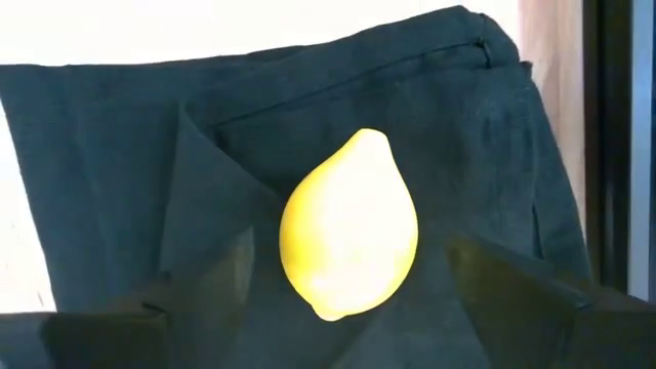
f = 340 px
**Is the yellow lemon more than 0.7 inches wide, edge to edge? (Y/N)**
Y

